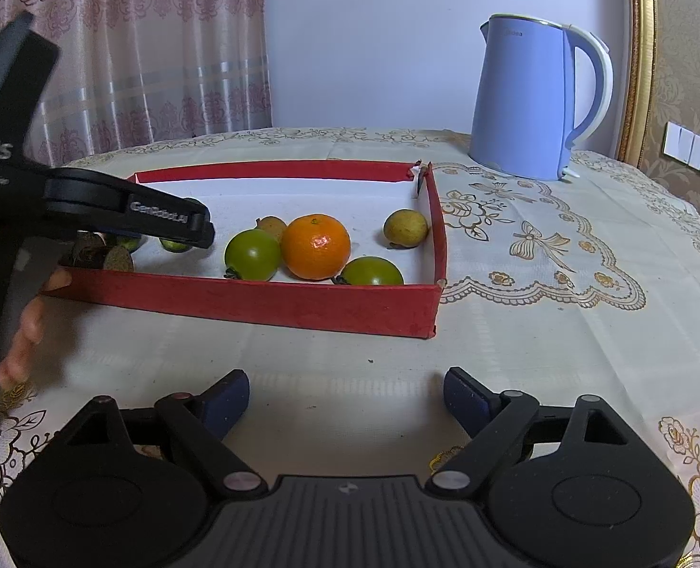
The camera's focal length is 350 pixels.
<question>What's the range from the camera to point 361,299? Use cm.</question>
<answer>Depth: 17.0 cm.</answer>
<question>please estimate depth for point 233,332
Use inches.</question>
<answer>It's 7.3 in away.</answer>
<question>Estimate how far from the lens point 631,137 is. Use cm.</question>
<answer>The camera is 61.4 cm from point 631,137.</answer>
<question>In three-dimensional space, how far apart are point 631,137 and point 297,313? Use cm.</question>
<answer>It comes to 91.6 cm.</answer>
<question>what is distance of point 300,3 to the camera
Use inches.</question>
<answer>About 37.5 in from the camera.</answer>
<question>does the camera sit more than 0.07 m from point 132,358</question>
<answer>yes</answer>
